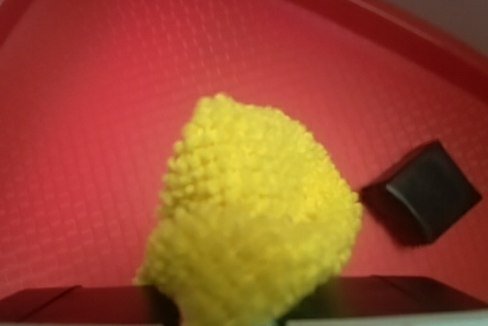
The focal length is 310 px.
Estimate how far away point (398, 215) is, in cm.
18.0
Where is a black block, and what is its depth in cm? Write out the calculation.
Location: (422, 191)
Edges: (383, 226), (458, 167)
Size in the image = sqrt((458 - 383)^2 + (226 - 167)^2) = 95 px
Real size ≈ 5.5 cm
Depth = focal length * real size / size in the image = 310 * 5.5 / 95 = 17.9 cm
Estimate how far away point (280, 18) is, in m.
0.210
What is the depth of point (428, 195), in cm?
17.3
